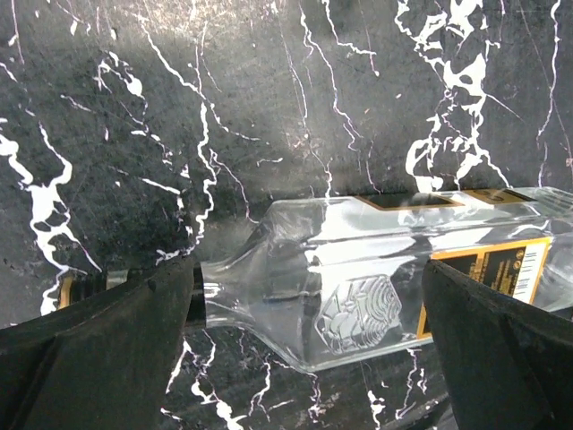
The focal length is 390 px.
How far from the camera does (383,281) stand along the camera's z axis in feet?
0.517

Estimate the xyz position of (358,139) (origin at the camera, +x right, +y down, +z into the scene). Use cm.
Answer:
(3.8, -4.0, 20.3)

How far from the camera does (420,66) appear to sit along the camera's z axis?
19.8 centimetres

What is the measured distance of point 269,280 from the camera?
154 mm

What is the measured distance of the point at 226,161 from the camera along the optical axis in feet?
0.618

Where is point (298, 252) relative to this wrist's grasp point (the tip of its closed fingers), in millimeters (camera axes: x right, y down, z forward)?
(-3, -5, 2)

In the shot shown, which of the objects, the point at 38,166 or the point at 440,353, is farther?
the point at 38,166

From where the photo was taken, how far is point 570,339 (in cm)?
6.7

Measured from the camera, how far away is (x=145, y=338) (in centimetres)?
11.1

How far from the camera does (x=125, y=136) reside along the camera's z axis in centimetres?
17.3

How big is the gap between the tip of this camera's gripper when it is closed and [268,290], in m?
0.019

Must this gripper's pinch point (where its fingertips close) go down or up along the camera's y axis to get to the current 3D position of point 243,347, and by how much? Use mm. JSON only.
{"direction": "down", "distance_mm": 59}

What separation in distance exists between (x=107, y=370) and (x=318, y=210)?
11.9 centimetres

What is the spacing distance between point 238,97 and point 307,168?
50 mm

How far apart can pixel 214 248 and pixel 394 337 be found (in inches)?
3.89

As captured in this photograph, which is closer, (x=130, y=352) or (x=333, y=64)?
(x=130, y=352)

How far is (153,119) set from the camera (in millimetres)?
173

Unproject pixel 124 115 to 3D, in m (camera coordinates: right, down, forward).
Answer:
(-0.069, -0.043, 0.170)

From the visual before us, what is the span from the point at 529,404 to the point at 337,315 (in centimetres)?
8.8

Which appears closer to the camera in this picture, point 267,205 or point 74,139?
point 74,139

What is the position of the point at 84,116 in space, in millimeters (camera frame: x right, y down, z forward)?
(-83, -41, 166)

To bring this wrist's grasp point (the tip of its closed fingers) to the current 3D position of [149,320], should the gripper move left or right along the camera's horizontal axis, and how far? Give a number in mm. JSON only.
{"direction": "left", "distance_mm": 47}

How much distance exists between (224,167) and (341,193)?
0.065 meters

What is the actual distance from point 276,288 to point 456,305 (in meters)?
0.069

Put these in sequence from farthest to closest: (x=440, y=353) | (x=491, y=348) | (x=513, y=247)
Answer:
(x=513, y=247), (x=440, y=353), (x=491, y=348)

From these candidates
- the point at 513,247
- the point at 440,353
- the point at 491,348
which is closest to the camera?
the point at 491,348

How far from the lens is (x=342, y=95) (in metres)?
0.193
